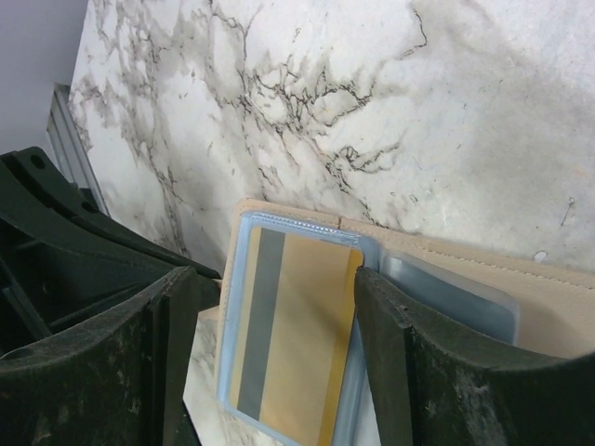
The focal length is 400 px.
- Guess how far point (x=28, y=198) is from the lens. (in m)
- ~0.177 metres.
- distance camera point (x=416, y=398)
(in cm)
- ~7.8 centimetres.
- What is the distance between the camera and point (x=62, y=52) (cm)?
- ~48.8 centimetres.
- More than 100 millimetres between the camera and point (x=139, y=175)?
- Yes.
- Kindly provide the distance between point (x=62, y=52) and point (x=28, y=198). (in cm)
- ~40.6 centimetres.
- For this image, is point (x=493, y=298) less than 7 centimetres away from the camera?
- No.
